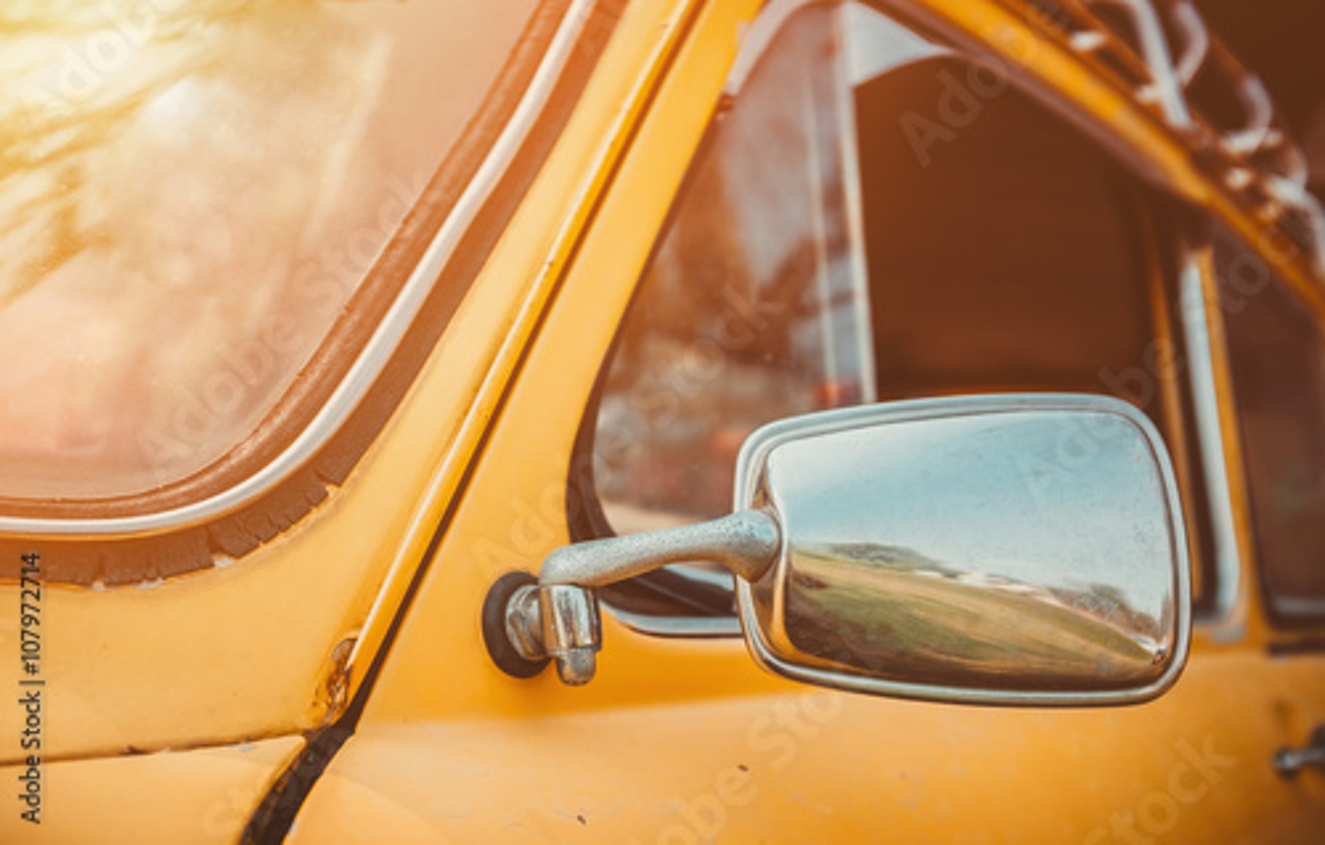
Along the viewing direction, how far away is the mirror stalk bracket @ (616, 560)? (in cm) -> about 61.9 centimetres
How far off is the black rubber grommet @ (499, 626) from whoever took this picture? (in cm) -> about 67.6 centimetres
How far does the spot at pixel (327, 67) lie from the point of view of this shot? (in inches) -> about 27.7 inches
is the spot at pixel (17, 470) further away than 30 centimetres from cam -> yep
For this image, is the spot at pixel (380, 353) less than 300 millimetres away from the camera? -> nope
